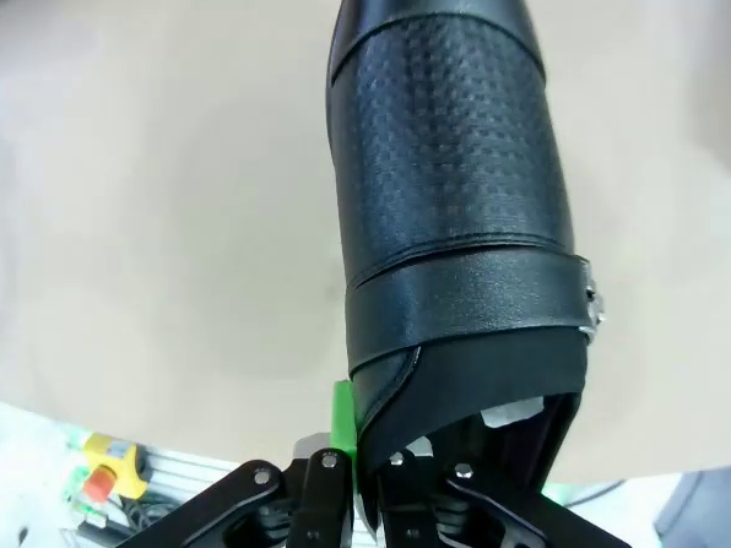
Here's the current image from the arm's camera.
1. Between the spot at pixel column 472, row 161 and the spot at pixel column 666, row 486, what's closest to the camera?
the spot at pixel column 472, row 161
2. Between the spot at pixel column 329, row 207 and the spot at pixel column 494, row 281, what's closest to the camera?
the spot at pixel column 494, row 281
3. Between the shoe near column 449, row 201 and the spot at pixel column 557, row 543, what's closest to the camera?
the spot at pixel column 557, row 543
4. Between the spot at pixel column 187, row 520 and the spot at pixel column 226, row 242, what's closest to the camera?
the spot at pixel column 187, row 520
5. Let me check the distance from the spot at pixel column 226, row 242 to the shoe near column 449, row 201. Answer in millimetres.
210 millimeters
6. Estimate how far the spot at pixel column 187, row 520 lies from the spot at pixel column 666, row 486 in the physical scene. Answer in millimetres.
664 millimeters
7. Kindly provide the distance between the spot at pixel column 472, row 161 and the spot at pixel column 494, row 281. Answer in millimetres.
27 millimeters
